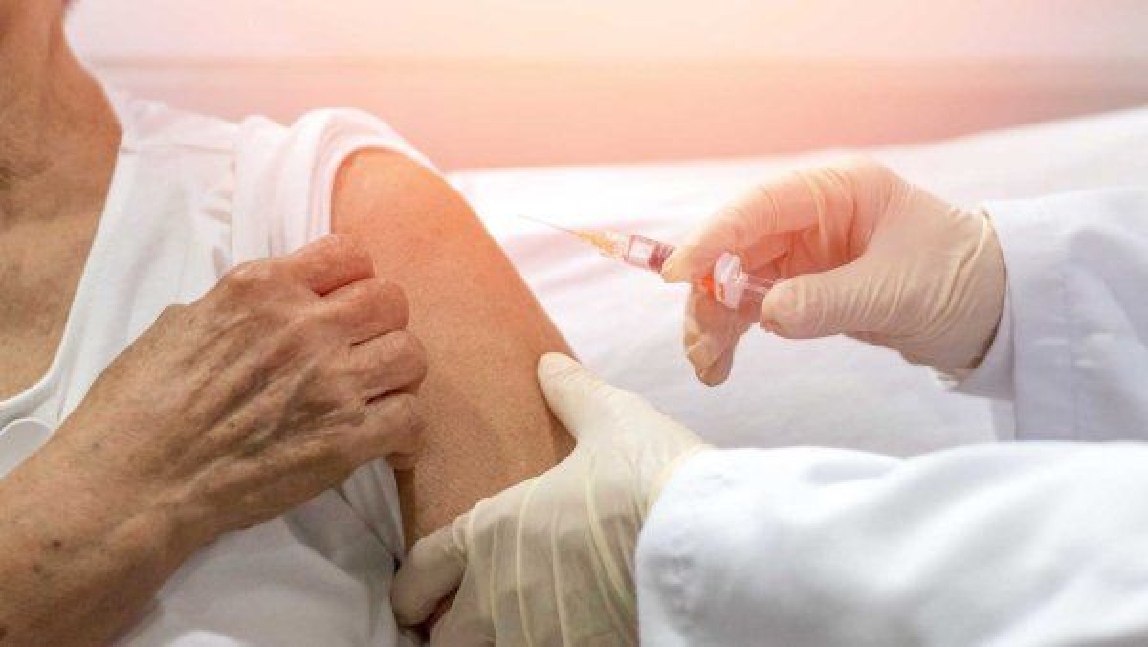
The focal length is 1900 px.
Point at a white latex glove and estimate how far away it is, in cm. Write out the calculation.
Location: (850, 267)
Edges: (666, 263), (1003, 274)
Size in pixels = √((1003 − 666)² + (274 − 263)²) = 337 px
Physical size ≈ 13.9 cm
Distance from the camera = focal length × physical size / size in pixels = 1900 × 13.9 / 337 = 78.4 cm
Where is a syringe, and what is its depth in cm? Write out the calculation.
Location: (657, 255)
Edges: (523, 217), (766, 291)
Size in pixels = √((766 − 523)² + (291 − 217)²) = 254 px
Physical size ≈ 10.0 cm
Distance from the camera = focal length × physical size / size in pixels = 1900 × 10.0 / 254 = 74.8 cm
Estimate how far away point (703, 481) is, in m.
0.65
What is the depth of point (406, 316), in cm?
73.4
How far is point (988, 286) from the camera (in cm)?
79.8
